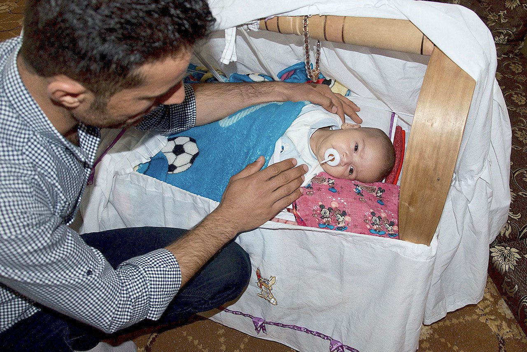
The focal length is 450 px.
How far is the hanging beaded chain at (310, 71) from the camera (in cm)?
122.1
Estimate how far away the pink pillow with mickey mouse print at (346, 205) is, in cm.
114.5
